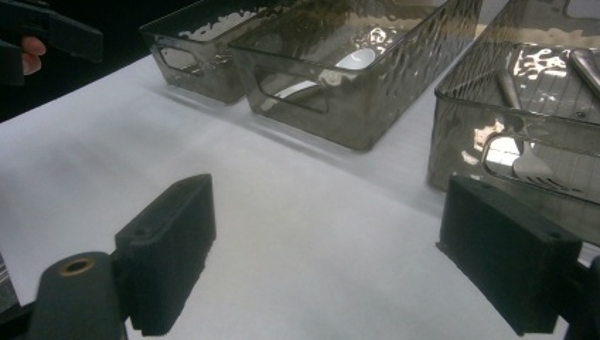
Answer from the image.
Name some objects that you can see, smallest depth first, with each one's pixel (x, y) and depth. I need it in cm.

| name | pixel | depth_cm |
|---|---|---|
| gray translucent plastic basket | [517, 115] | 15.3 |
| silver fork | [529, 167] | 18.3 |
| gray translucent plastic basket | [289, 74] | 25.7 |
| gray translucent plastic basket | [188, 46] | 33.4 |
| silver spoon | [358, 60] | 34.0 |

